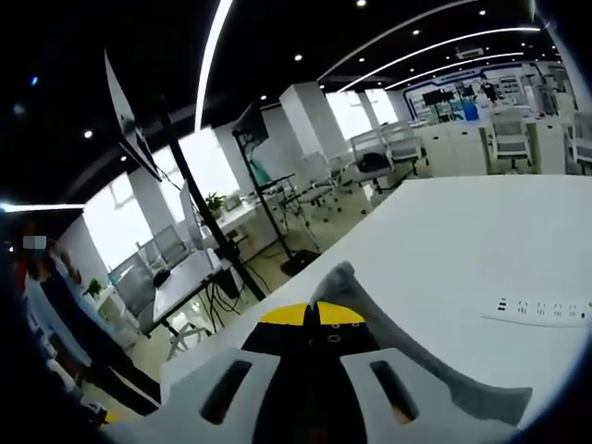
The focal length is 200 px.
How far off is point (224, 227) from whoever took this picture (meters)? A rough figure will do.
1.78 m
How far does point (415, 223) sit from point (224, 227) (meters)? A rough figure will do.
1.69 m
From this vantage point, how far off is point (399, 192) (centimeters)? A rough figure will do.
75 cm
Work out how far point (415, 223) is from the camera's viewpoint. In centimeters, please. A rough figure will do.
50 cm
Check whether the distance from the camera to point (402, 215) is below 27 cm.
no
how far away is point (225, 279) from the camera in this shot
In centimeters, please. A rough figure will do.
182 cm
